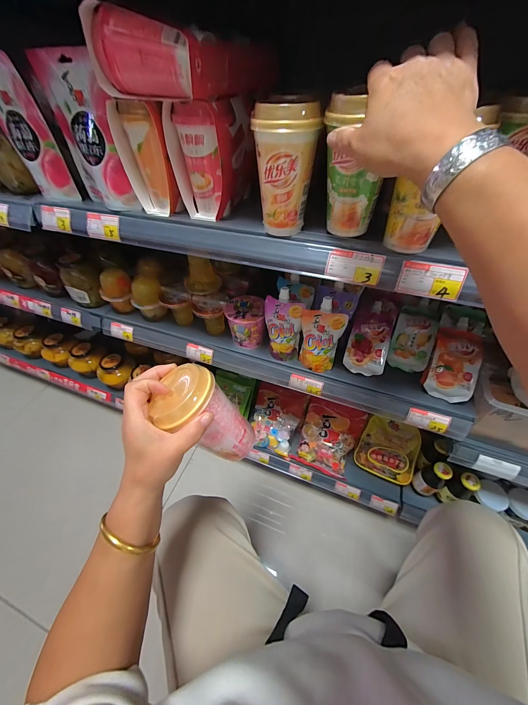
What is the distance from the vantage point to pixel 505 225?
167mm

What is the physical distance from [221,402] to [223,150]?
335 millimetres

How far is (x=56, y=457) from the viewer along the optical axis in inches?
61.85

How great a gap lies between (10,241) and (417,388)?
3.937ft

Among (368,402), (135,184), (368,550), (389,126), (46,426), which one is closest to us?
(389,126)

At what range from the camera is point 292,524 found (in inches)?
35.37

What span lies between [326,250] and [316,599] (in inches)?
38.09

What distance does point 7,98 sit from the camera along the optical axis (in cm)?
43.5

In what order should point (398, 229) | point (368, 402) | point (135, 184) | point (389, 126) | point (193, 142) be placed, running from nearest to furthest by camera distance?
point (389, 126)
point (398, 229)
point (193, 142)
point (135, 184)
point (368, 402)

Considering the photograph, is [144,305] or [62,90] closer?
[62,90]

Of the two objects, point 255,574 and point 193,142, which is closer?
point 193,142

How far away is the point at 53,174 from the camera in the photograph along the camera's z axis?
488mm

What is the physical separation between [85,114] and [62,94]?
0.148 feet

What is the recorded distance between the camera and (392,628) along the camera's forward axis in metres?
0.36

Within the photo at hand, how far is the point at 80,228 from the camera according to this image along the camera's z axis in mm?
499

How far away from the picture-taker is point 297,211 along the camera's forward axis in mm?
363

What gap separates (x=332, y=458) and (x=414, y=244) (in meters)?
0.66

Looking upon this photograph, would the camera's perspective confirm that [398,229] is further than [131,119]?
No

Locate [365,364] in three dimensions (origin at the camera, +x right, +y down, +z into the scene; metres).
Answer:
(0.210, 0.024, 0.550)

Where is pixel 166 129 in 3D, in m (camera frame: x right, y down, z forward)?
(-0.132, -0.302, 0.361)

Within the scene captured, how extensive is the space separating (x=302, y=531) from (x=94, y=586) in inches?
30.70

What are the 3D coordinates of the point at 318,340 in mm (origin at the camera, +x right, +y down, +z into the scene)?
(108, -24, 523)

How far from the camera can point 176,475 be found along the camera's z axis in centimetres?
98.5
